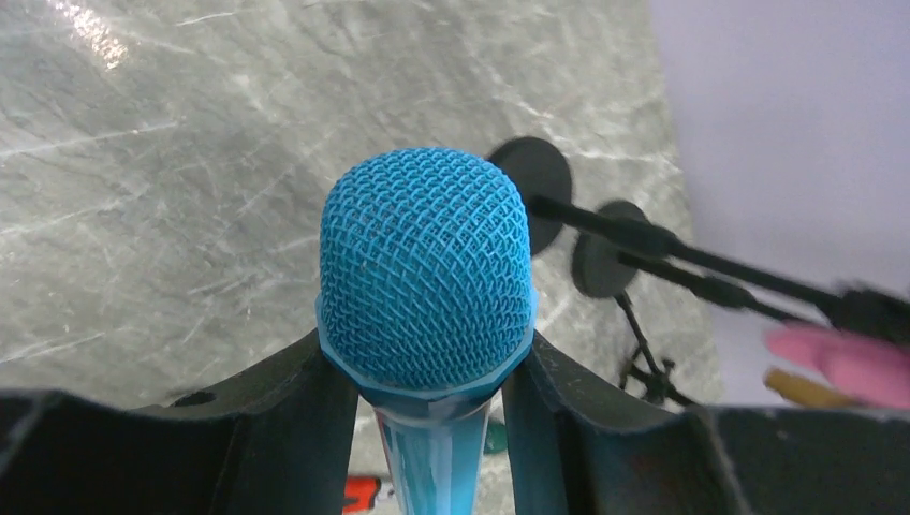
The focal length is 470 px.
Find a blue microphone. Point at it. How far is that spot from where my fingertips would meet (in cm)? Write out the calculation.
Where the fingertips would meet: pixel (434, 315), depth ≈ 14.9 cm
Blue microphone: pixel (427, 295), depth ≈ 8.4 cm
Ahead = object depth - fingertip depth = 8.4 - 14.9 = -6.5 cm
Right of the fingertips ≈ 0.1 cm
Down from the fingertips ≈ -1.1 cm
Total distance = sqrt(ahead^2 + right^2 + down^2) = sqrt((-6.5)^2 + 0.1^2 + (-1.1)^2) = 6.6 cm
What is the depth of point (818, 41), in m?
0.36
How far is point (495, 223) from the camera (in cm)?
8.6
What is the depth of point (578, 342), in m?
0.53
